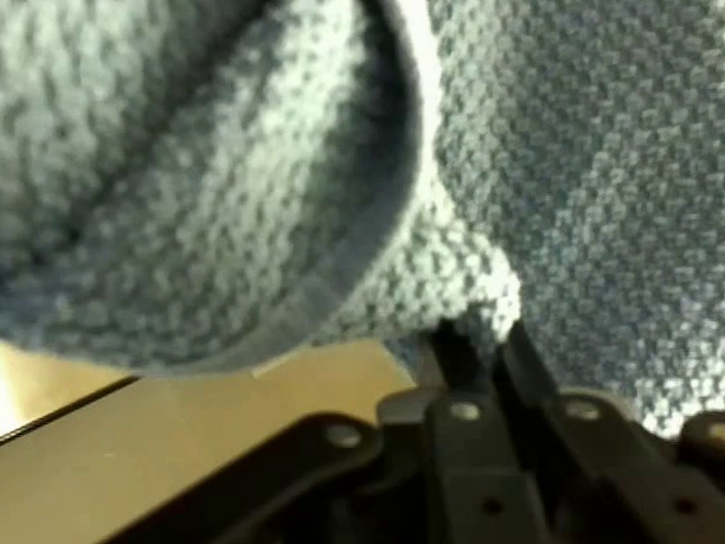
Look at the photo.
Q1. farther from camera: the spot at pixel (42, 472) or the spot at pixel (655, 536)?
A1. Between the spot at pixel (42, 472) and the spot at pixel (655, 536), the more distant from the lens is the spot at pixel (42, 472).

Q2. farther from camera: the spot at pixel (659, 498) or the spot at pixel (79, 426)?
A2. Between the spot at pixel (659, 498) and the spot at pixel (79, 426), the more distant from the lens is the spot at pixel (79, 426).

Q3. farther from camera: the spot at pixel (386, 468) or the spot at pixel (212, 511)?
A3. Between the spot at pixel (386, 468) and the spot at pixel (212, 511), the more distant from the lens is the spot at pixel (386, 468).

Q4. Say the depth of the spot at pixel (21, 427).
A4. The spot at pixel (21, 427) lies at roughly 24.6in from the camera.

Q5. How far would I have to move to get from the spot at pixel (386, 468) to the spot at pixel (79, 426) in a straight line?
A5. The spot at pixel (386, 468) and the spot at pixel (79, 426) are 24.5in apart.

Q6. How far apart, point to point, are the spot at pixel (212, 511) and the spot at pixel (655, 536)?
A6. The direct distance between the spot at pixel (212, 511) and the spot at pixel (655, 536) works out to 2.0in.

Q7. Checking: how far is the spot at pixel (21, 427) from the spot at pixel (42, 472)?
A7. A string stretched from the spot at pixel (21, 427) to the spot at pixel (42, 472) would measure 2.1in.

